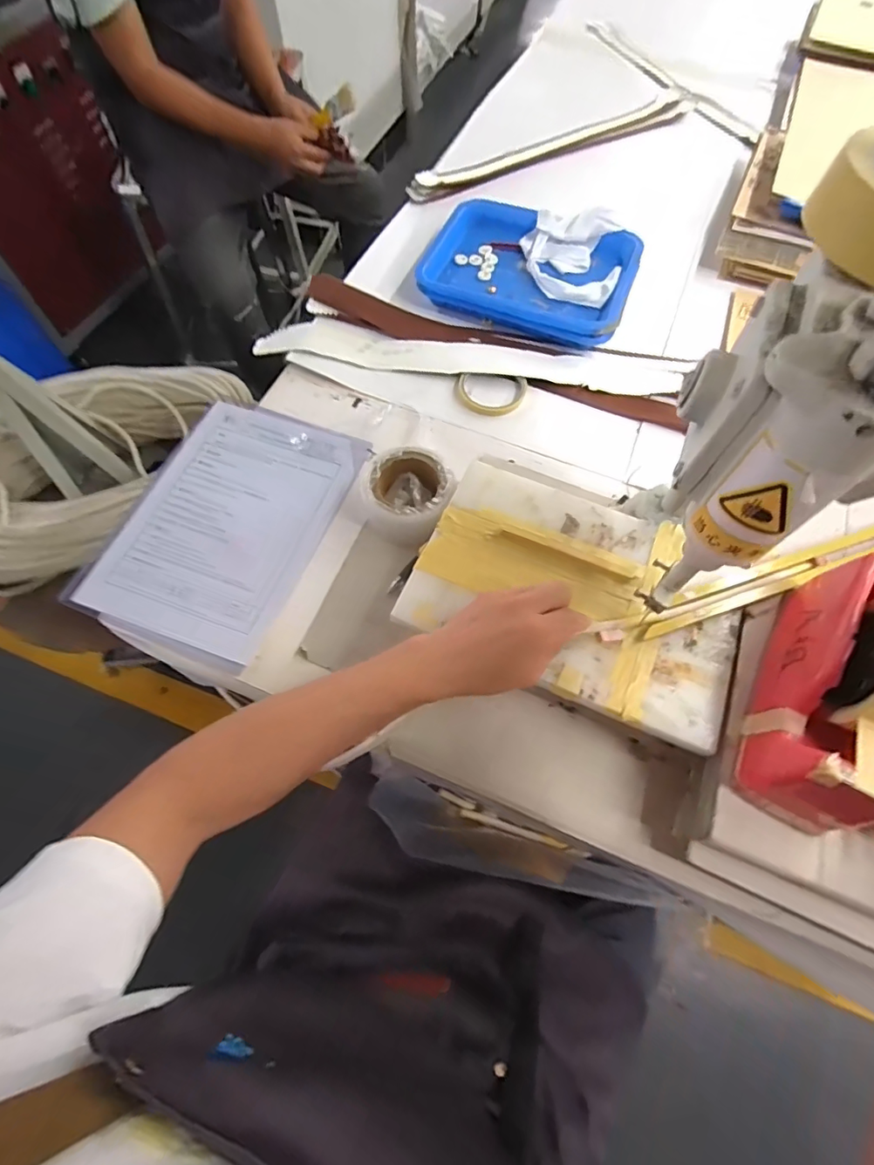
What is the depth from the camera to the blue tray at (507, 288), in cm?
72.7
